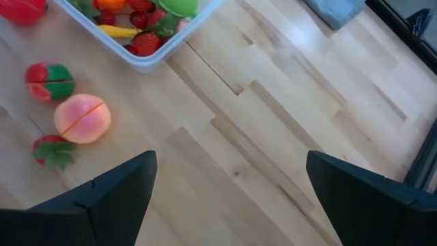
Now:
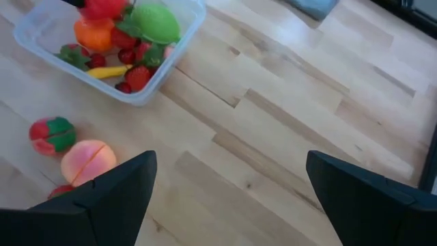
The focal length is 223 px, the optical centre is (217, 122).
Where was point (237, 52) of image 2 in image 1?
[251, 42]
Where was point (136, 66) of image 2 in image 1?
[147, 32]
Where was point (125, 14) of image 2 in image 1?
out of view
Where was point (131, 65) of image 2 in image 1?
[142, 30]
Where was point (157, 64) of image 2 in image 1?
[169, 35]
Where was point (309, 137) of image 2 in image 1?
[302, 138]
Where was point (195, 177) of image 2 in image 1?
[186, 154]
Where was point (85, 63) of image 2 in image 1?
[94, 17]
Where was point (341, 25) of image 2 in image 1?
[352, 39]
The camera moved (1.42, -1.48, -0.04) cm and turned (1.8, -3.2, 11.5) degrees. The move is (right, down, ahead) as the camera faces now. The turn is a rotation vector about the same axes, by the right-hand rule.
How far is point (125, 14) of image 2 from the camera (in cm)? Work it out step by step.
Same point in image 1: out of view, so can't triangulate
Depth ≈ 30.2 cm
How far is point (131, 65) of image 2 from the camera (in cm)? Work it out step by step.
Same point in image 1: (142, 30)
Lens distortion: small
Without the rotation = (142, 30) rotated by (-1.8, 3.2, -11.5) degrees = (141, 55)
Disparity in x = 141 - 131 = 10 px
Pixels from centre = 141 - 217 = -76 px
Depth = (focal length × move right - pixels from centre × move ahead) / disparity = (223 × 1.42 - (-76) × (-0.04)) / 10 = (316.66 - 3.04) / 10 = 313.62 / 10 = 31.4 cm
